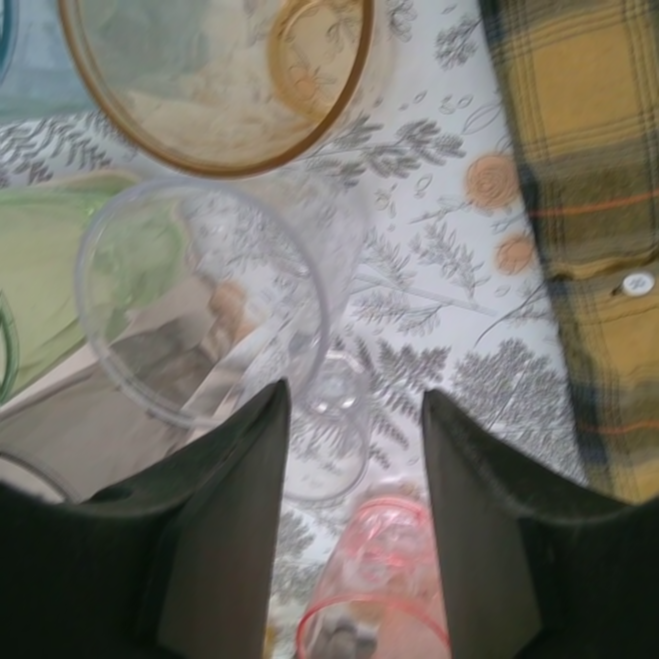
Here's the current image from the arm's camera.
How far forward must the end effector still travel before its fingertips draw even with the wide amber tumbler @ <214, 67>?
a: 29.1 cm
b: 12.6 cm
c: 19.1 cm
c: 19.1 cm
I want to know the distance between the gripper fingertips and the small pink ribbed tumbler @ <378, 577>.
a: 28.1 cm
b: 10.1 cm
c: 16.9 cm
c: 16.9 cm
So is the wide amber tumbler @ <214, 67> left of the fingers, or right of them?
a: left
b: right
a: left
